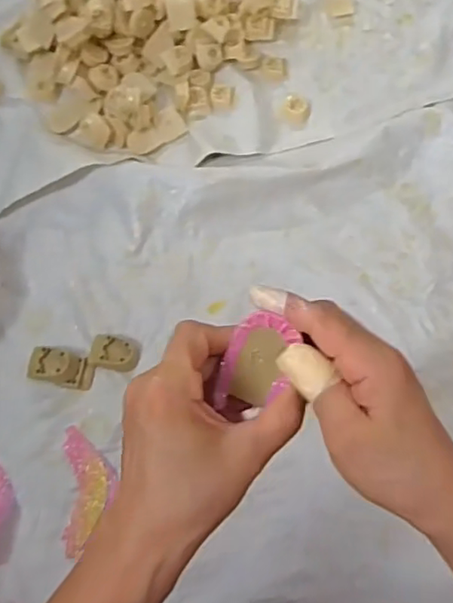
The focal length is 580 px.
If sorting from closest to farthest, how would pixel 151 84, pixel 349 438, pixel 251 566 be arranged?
1. pixel 349 438
2. pixel 251 566
3. pixel 151 84

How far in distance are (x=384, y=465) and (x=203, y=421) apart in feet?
0.301

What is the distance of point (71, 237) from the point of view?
0.772 m

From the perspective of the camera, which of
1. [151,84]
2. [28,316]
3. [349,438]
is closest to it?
[349,438]

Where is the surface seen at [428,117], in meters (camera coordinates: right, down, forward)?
(0.285, -0.259, 0.786)

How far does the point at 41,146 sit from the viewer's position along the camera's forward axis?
81.5 centimetres

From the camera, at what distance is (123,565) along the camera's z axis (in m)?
0.307

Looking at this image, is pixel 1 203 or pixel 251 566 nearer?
pixel 251 566

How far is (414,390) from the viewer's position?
0.966ft

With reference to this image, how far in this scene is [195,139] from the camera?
82.5 centimetres

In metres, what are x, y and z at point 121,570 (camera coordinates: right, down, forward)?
(-0.052, 0.133, 0.307)

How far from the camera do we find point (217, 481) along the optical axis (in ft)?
0.998

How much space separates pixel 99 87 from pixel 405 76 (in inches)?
17.90

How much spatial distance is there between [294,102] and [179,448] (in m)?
0.653

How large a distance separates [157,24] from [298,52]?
0.219 metres

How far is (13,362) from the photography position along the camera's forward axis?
2.403 ft

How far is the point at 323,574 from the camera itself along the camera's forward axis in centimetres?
63.5

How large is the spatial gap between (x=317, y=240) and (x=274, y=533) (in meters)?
0.353

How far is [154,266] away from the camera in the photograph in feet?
2.487

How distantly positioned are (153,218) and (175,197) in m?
0.040

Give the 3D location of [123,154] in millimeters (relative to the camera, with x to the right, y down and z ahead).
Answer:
(-140, -201, 785)

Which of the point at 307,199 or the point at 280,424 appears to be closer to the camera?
the point at 280,424

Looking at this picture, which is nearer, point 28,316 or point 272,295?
point 272,295
